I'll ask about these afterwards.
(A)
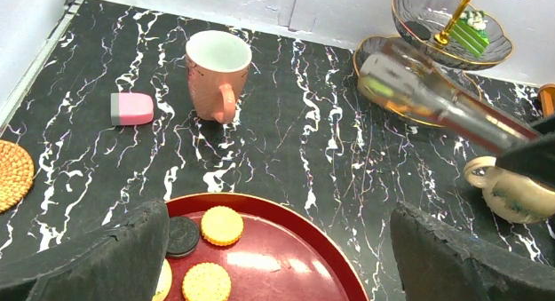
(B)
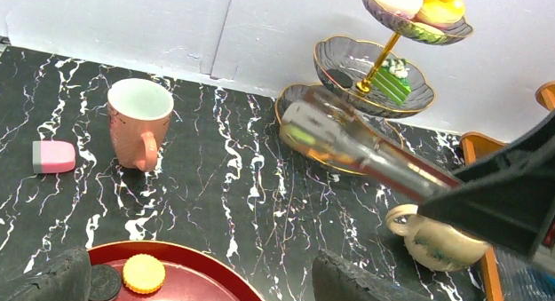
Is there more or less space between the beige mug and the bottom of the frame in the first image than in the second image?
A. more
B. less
A
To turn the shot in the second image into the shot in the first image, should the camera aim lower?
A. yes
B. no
A
